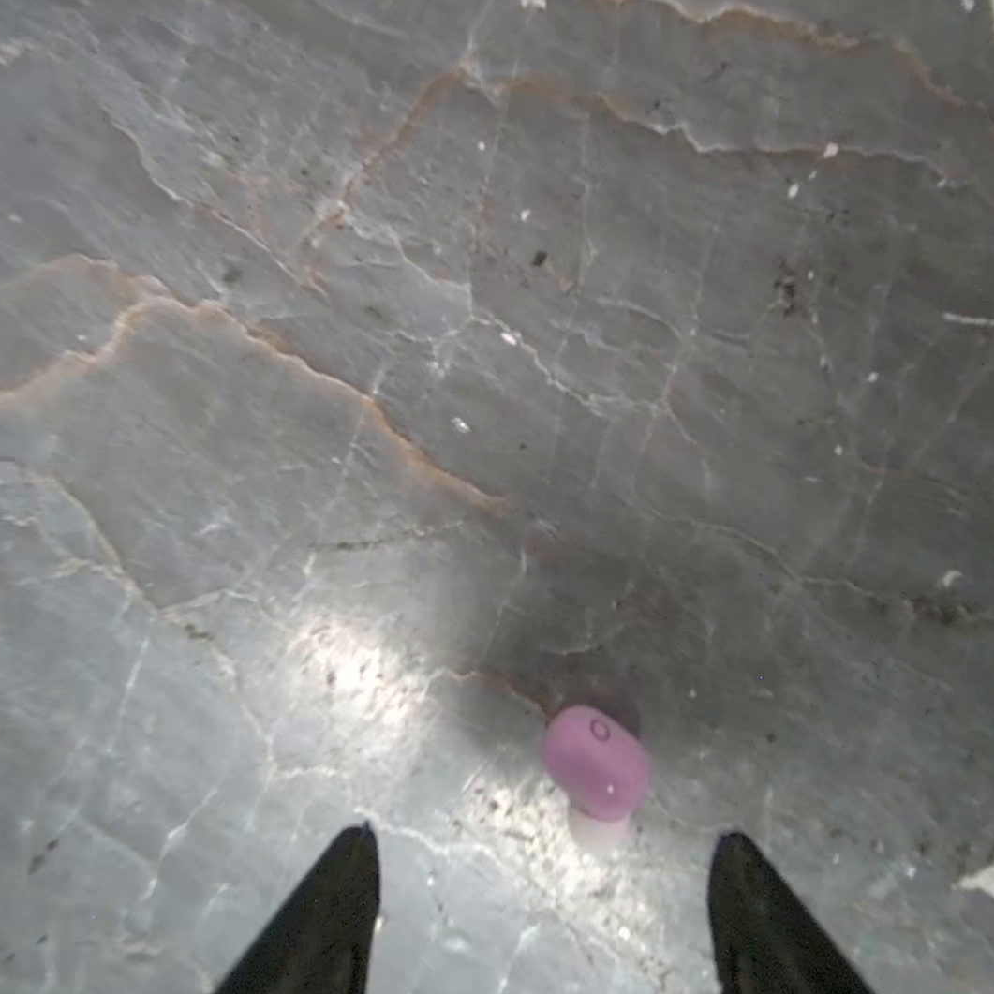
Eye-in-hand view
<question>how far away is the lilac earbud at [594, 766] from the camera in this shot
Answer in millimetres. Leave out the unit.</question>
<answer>117</answer>
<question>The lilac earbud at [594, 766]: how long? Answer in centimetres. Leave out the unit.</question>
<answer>2.3</answer>
